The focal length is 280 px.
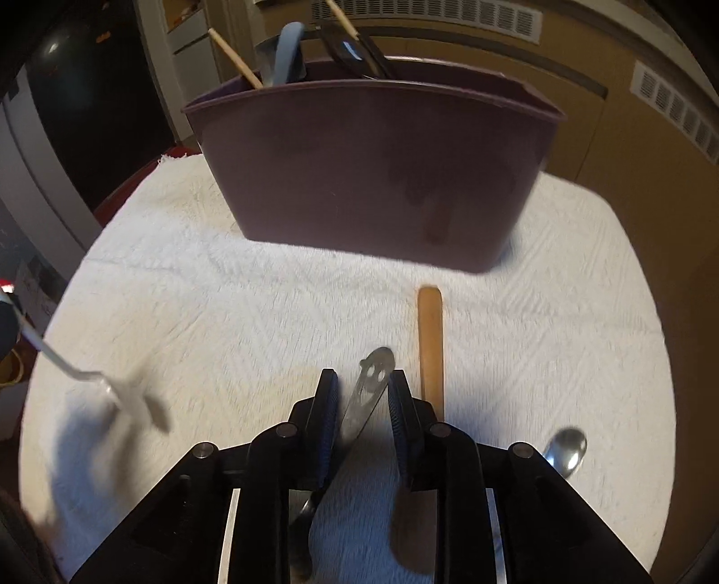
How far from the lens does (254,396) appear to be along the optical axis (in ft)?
0.412

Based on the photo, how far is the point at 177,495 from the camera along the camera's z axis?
0.165 ft

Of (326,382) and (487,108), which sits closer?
(487,108)

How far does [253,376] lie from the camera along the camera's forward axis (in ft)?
0.430

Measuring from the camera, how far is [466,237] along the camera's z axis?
135 millimetres

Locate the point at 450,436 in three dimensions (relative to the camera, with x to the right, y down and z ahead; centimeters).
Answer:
(2.8, 4.1, 7.6)

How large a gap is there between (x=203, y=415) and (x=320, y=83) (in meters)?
0.163

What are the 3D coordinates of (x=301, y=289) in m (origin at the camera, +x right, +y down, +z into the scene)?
(-0.034, -0.009, 0.157)

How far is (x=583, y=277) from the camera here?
0.153 m

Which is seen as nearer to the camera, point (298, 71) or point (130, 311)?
point (298, 71)

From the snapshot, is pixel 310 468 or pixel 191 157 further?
pixel 191 157

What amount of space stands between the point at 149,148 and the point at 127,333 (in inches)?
90.19

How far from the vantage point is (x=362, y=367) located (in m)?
0.131

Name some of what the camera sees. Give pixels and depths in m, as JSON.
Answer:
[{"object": "bin", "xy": [369, 170], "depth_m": 0.115}, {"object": "steel spoon", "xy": [565, 449], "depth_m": 0.099}, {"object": "wooden-handled utensil", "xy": [430, 341], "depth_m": 0.134}, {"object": "steel utensil handle", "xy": [370, 382], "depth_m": 0.127}]

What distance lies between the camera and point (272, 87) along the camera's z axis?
84 mm

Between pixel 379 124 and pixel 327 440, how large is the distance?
0.119m

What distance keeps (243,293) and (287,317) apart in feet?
0.118

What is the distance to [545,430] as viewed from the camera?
107 mm
